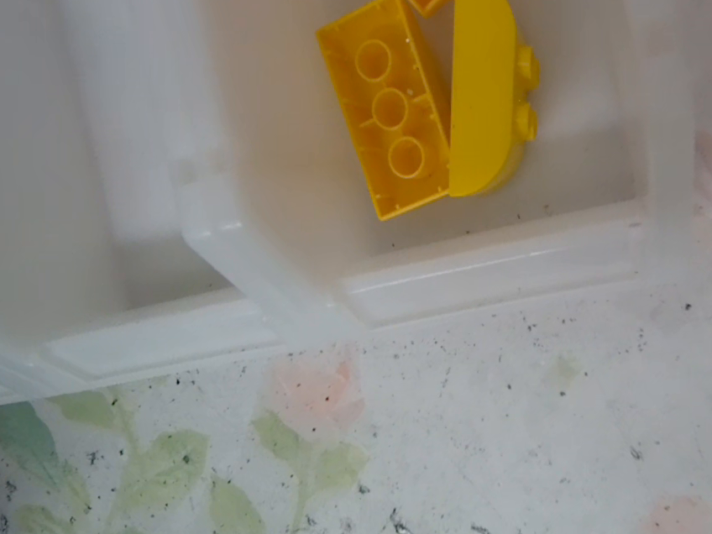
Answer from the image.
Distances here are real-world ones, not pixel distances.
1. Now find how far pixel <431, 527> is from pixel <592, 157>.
15.2 centimetres.
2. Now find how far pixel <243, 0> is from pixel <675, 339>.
17.1 centimetres.
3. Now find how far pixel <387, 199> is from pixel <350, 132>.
2.4 centimetres.
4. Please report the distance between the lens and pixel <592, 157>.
18.4 centimetres.
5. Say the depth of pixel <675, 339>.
18.0 centimetres.
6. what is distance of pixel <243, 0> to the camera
17.0 centimetres.
